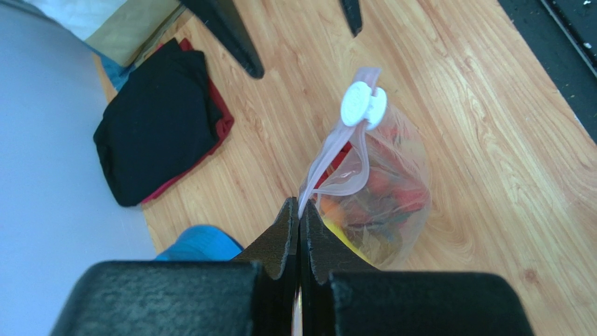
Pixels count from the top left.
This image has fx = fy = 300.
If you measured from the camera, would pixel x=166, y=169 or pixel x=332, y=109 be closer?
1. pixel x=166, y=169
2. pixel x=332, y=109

2.

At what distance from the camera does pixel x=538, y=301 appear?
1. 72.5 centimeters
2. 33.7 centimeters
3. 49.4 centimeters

2.

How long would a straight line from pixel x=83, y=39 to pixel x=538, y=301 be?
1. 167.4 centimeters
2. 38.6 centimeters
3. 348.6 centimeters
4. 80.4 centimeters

4.

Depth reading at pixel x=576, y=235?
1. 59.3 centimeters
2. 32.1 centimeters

2.

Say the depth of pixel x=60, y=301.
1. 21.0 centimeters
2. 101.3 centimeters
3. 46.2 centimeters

3.

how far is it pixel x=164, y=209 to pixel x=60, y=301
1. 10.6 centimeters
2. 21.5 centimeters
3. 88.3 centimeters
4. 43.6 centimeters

2.

